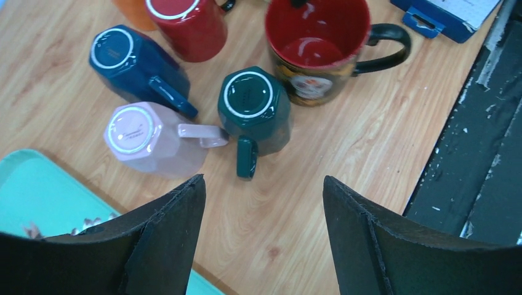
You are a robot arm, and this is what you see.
If fog creeps into the image from the top edge, which of the teal mug at (254, 101) or the red mug at (189, 19) is swallowed first?
Answer:
The red mug
With the origin at the pink mug at (156, 142) and x increasing to the right in the image, is the teal mug at (254, 101)'s x coordinate positive or negative?
Answer:
Positive
Suppose a robot labels objects in order along a horizontal pass, and the pink mug at (156, 142) gets a later label than the teal mug at (254, 101). Did it start at the left or right?
Answer:
Right
